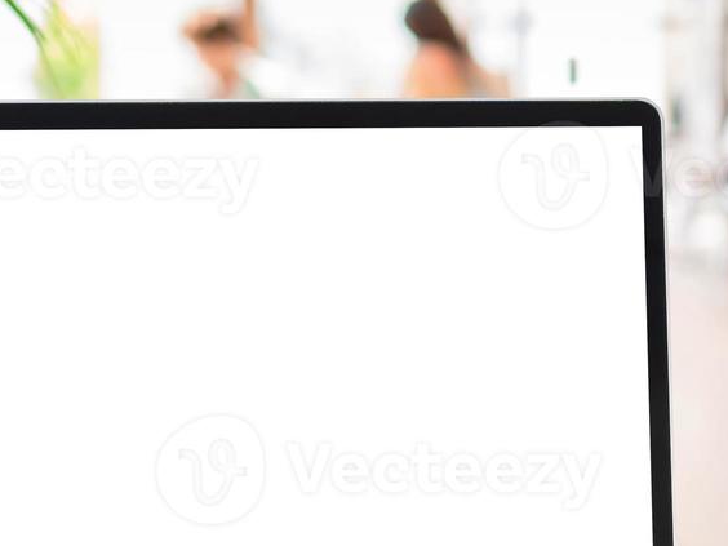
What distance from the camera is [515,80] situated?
23.9 ft

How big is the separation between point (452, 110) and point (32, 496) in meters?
0.34

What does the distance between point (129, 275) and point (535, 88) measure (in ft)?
21.1

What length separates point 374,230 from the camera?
107cm

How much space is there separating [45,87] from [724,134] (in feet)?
9.26

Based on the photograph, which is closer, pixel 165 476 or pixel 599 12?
pixel 165 476

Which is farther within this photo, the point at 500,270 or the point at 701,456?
the point at 701,456

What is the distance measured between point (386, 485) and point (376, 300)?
111 millimetres

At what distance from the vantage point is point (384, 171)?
1.07 m

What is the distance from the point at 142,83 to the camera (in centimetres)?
736

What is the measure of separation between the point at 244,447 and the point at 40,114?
0.76 ft

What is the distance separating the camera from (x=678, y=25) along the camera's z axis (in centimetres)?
733

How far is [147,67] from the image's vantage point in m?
7.39

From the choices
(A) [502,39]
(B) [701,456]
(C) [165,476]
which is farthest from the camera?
(A) [502,39]

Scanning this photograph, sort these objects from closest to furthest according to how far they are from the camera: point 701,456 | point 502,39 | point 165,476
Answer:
point 165,476
point 701,456
point 502,39

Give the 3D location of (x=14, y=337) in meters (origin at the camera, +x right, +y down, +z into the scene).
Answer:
(-0.21, 0.04, 1.05)

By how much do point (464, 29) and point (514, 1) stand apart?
233mm

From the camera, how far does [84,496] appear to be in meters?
1.04

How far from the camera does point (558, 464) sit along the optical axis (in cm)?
105

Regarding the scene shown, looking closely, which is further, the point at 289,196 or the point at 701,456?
the point at 701,456

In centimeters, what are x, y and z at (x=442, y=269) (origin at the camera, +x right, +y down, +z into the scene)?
(5, 0, 108)

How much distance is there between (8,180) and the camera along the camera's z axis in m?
1.05

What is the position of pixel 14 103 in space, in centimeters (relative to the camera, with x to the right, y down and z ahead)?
(-21, -10, 106)
